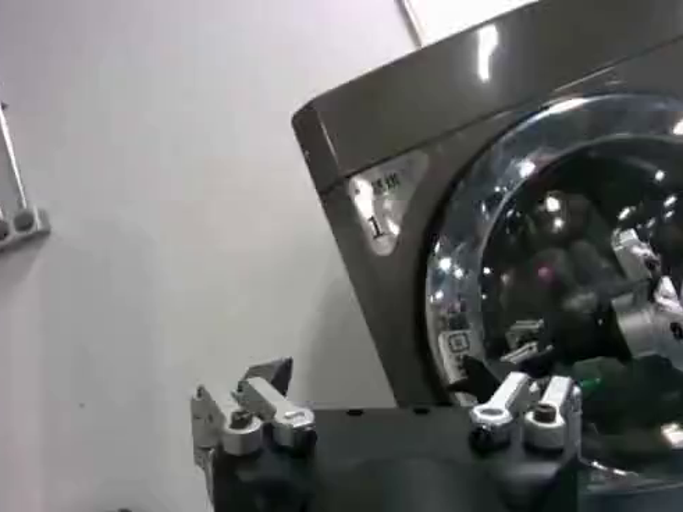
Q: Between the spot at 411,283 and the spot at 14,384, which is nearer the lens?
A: spot at 411,283
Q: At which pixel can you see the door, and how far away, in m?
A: 583,263, 0.60 m
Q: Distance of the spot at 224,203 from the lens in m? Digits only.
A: 1.53
